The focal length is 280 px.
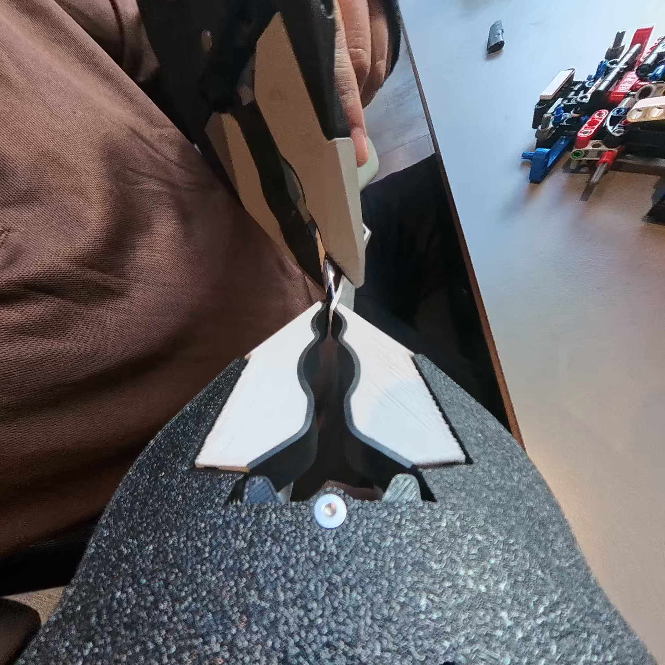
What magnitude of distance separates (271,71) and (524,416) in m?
0.20

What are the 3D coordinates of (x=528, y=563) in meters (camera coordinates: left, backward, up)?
(-0.032, -0.045, -0.037)

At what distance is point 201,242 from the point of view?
9.16 inches

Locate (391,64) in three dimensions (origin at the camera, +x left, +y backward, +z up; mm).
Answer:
(-37, -174, 167)

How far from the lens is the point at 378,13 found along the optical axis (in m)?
0.14

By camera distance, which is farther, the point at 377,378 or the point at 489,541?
the point at 377,378

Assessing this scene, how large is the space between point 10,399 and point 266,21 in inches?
8.28

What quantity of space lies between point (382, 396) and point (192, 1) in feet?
0.52

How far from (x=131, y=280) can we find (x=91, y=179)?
0.241ft

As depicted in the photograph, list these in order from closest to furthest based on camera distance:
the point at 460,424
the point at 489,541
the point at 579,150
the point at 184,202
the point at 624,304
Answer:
the point at 489,541, the point at 460,424, the point at 624,304, the point at 579,150, the point at 184,202

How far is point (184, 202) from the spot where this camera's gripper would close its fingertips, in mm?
179

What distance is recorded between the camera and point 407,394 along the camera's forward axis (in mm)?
82

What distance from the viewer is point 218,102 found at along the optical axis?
126 millimetres

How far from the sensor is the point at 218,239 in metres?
0.24

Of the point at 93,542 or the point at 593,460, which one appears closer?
the point at 93,542

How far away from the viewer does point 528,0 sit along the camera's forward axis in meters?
0.29

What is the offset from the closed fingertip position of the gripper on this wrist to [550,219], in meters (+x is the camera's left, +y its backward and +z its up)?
(-0.151, -0.040, 0.064)

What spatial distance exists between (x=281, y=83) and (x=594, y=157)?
0.21m

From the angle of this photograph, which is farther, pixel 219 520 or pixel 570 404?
pixel 570 404

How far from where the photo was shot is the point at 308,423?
2.87 inches

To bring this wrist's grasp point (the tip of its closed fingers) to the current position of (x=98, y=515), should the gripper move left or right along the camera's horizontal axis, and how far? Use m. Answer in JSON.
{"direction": "left", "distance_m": 0.175}

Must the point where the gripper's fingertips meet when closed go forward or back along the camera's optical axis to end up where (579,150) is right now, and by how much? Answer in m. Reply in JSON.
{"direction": "forward", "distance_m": 0.030}

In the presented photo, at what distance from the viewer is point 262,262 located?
0.26 metres

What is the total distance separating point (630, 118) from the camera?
0.517 ft

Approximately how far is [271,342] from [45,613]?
2.444 feet

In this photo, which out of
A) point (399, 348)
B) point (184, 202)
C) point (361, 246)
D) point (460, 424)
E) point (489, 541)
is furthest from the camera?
point (184, 202)

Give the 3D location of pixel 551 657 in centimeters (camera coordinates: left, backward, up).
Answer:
(-2.9, -3.7, -4.3)
